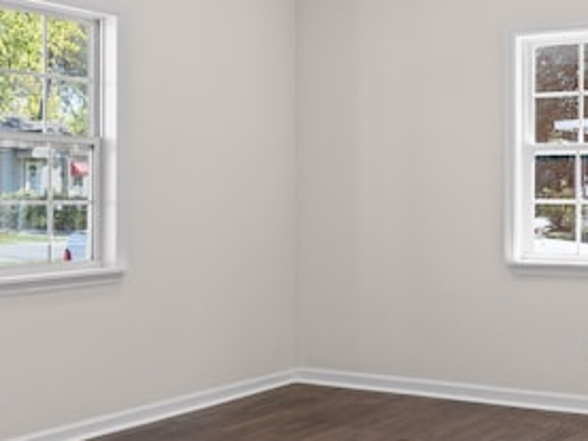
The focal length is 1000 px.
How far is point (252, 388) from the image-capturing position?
235 inches

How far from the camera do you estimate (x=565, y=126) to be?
540 cm

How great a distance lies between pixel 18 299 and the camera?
4.66 meters

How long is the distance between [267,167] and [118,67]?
1281 mm

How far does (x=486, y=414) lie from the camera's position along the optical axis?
5.23 m

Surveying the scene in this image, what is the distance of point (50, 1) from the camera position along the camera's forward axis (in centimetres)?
476

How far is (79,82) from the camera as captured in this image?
5.04m

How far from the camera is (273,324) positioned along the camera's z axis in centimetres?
614

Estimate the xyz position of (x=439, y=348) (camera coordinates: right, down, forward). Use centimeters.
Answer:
(84, 74, 573)

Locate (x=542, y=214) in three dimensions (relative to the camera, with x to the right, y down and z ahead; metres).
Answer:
(1.39, -0.04, 5.49)

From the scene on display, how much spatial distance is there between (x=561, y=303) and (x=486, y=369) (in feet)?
1.93

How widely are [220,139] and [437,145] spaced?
1238 millimetres

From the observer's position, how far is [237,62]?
5.83 metres

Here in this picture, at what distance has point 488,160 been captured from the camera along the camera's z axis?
18.2ft

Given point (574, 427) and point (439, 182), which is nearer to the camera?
point (574, 427)

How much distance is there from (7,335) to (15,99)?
107 cm

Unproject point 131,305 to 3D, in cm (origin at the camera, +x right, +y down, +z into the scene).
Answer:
(-81, 43, 521)

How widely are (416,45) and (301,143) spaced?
0.98 meters

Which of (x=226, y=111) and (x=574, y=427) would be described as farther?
(x=226, y=111)

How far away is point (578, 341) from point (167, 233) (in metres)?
2.27
